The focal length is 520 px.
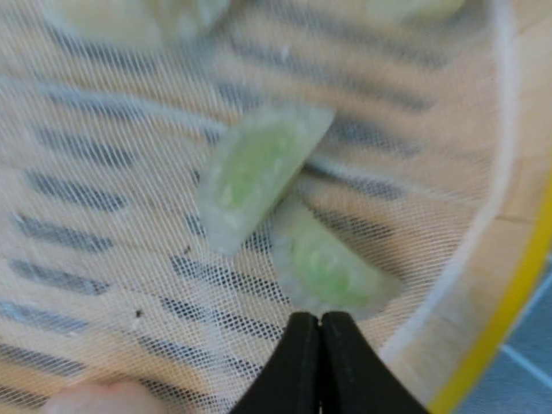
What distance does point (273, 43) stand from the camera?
0.527 feet

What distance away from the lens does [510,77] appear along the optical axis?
0.156m

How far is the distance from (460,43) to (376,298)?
0.278 feet

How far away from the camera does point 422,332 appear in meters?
0.168

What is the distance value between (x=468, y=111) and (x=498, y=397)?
0.107m

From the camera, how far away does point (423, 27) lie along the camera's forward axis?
0.535 feet

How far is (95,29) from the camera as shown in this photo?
136 millimetres

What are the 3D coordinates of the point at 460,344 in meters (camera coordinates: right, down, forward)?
(0.052, 0.039, 0.146)

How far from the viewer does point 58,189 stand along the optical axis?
16.3 cm

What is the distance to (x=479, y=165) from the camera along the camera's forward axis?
167 mm

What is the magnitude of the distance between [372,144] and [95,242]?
3.67 inches

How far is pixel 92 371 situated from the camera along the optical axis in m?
0.171

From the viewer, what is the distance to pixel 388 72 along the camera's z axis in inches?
6.42

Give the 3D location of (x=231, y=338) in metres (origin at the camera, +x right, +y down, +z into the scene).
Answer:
(-0.015, 0.043, 0.172)

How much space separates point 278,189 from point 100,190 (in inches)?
2.18

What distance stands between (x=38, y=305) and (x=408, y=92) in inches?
5.31

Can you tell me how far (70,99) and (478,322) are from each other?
0.447 feet

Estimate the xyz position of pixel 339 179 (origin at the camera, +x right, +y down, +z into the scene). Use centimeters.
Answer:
(2.1, -0.9, 16.8)
